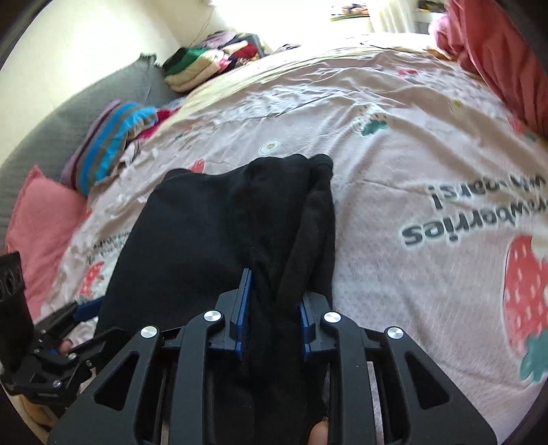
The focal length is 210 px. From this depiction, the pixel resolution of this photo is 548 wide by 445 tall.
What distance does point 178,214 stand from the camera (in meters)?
0.182

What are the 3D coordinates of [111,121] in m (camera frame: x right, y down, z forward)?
(-0.753, -0.481, 0.677)

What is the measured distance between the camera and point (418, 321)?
0.308 feet

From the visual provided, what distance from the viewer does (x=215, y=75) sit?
1.379 metres

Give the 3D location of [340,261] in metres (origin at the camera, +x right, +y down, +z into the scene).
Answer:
(0.048, 0.026, 0.143)

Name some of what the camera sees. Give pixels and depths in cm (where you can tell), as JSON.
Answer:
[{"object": "pink pillow", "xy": [40, 219]}, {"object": "blue-striped cushion", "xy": [112, 143], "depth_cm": 65.6}, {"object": "black garment", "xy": [219, 233], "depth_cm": 14.7}]

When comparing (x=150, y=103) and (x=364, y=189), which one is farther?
(x=150, y=103)

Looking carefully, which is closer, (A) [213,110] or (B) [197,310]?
(B) [197,310]

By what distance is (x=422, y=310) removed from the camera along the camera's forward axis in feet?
0.315

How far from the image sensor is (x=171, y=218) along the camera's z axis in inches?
7.10

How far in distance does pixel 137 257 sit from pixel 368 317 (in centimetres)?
18.2

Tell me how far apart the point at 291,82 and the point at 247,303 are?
20.31 inches

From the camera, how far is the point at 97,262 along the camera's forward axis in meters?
0.309

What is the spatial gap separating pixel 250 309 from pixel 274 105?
38.8 cm

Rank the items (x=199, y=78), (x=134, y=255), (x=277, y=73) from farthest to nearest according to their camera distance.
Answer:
1. (x=199, y=78)
2. (x=277, y=73)
3. (x=134, y=255)

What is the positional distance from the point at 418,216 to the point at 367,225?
1.69 inches

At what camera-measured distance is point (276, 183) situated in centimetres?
13.9

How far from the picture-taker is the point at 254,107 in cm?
39.7
